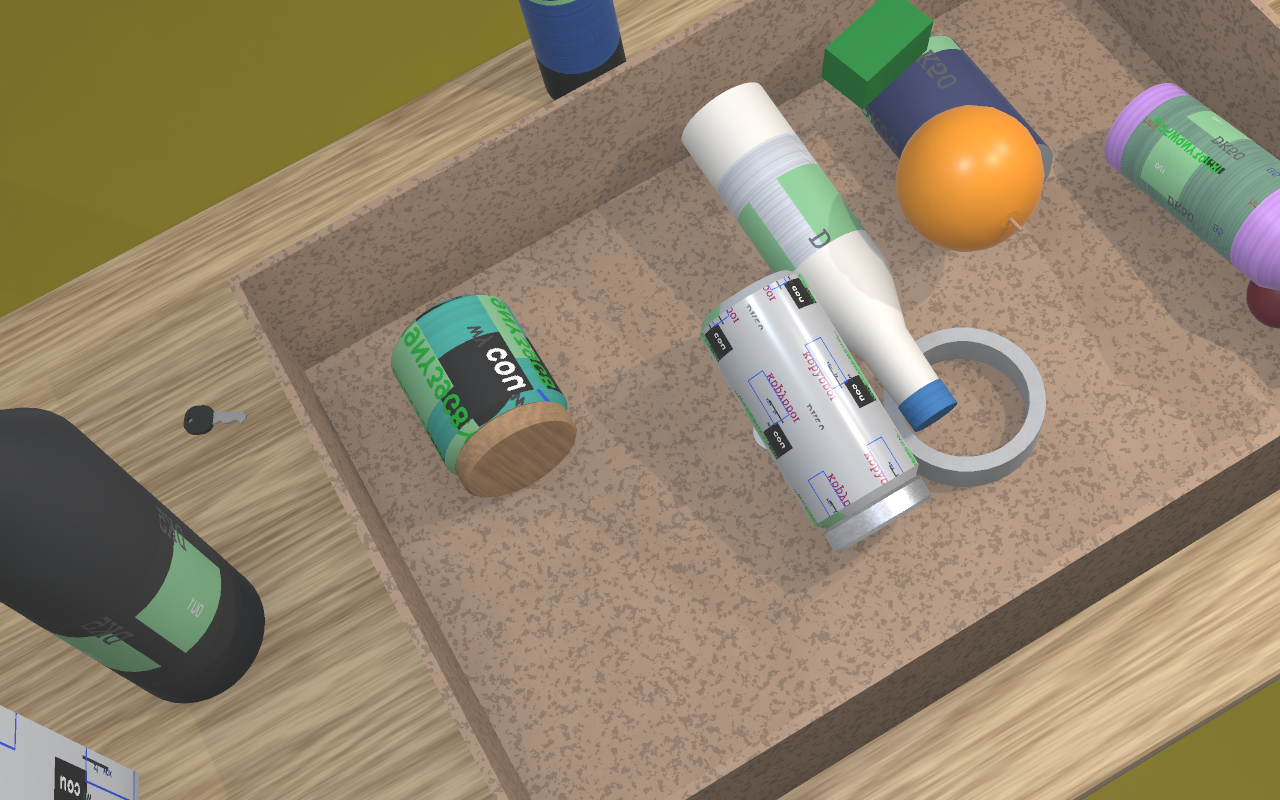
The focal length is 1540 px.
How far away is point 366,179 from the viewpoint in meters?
1.070

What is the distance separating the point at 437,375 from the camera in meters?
0.903

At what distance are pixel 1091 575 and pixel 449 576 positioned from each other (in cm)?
37.4

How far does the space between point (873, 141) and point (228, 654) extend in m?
0.526

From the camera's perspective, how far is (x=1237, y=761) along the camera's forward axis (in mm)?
1471

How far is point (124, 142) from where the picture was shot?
197.7cm

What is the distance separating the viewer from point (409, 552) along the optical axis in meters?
0.942

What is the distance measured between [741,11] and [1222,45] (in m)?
0.296

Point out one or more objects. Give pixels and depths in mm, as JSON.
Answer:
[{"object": "key", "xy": [209, 419], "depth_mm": 1001}, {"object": "block", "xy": [876, 49], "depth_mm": 926}]

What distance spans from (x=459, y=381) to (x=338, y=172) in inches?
10.11

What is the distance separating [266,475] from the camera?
981 mm

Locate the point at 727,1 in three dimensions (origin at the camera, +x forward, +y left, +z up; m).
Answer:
(1.095, -0.062, 0.284)

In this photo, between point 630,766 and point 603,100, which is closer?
point 630,766

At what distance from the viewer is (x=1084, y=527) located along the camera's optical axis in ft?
2.926

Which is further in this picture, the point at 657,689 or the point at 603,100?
the point at 603,100

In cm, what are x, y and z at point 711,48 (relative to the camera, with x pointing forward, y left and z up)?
(95.7, -4.5, 21.9)

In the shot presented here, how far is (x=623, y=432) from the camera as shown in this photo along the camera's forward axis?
3.141ft
